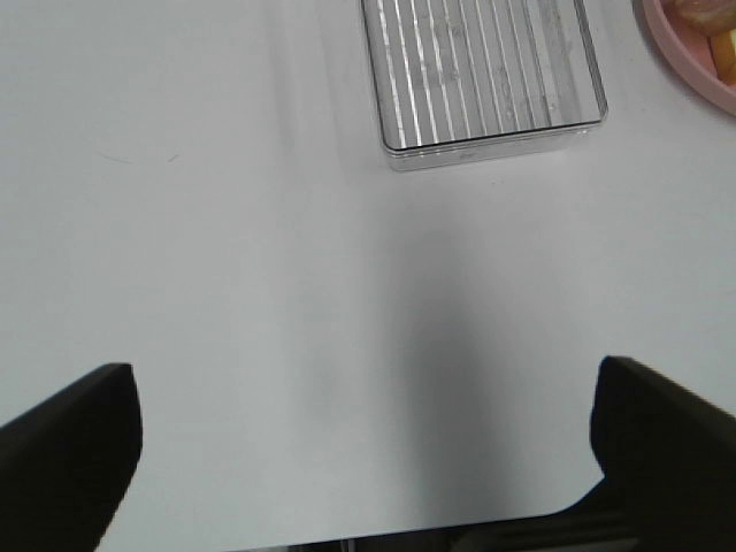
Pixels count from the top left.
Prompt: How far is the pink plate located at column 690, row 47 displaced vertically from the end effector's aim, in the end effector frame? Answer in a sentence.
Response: Jog 6.3cm up.

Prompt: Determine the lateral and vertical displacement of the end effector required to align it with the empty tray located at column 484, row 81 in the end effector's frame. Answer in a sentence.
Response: 8.7cm to the right and 4.2cm up should do it.

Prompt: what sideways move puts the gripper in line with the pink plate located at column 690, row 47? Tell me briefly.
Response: Just about 22.4cm to the right.

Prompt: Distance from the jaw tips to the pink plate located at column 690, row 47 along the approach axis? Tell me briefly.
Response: Looks like 30.7cm.

